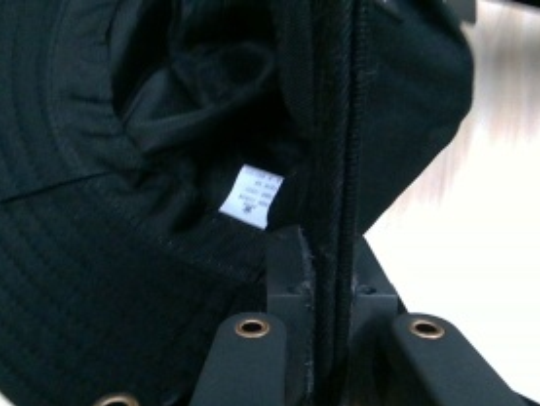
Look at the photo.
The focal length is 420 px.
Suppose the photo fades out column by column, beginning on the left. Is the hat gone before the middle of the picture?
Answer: yes
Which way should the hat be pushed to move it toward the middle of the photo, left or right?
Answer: right
